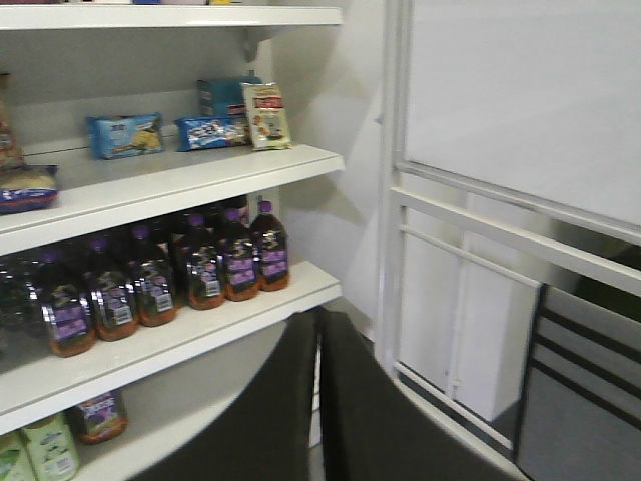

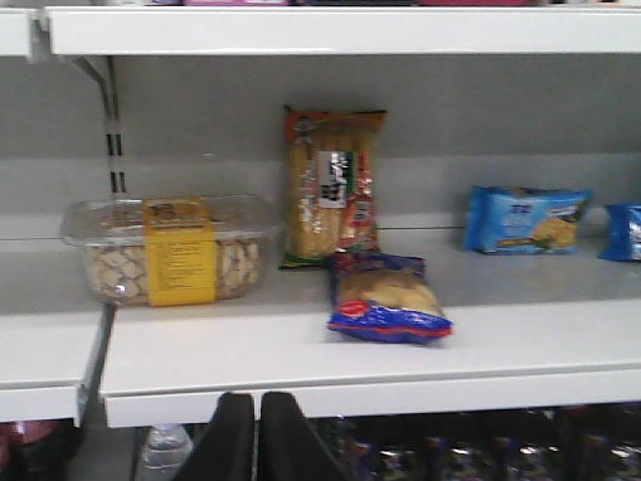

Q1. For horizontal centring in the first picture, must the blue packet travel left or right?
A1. right

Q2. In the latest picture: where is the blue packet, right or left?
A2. right

